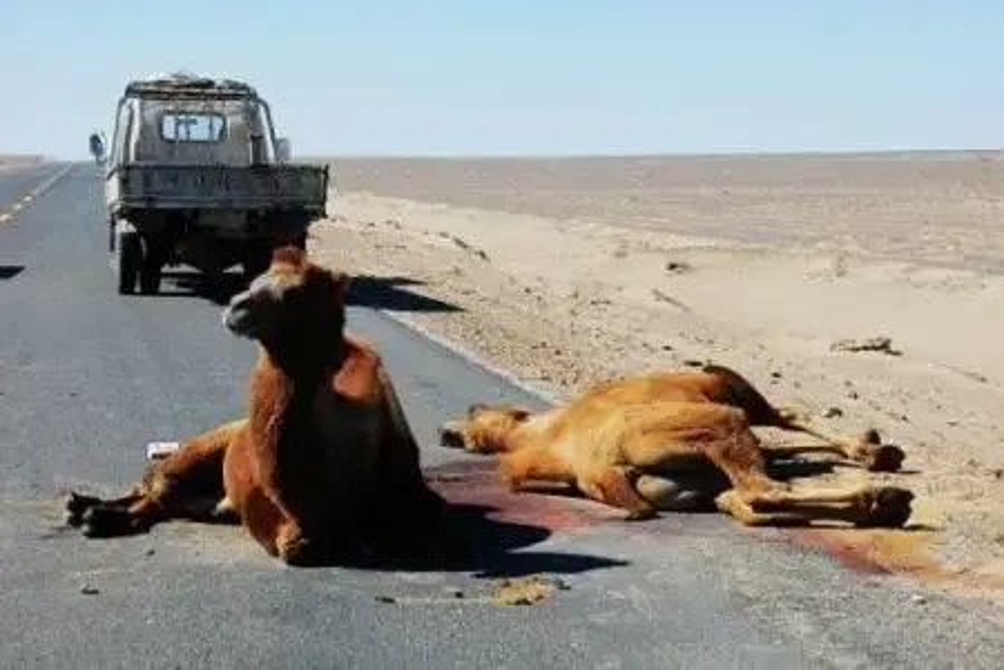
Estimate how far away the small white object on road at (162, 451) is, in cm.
935.2
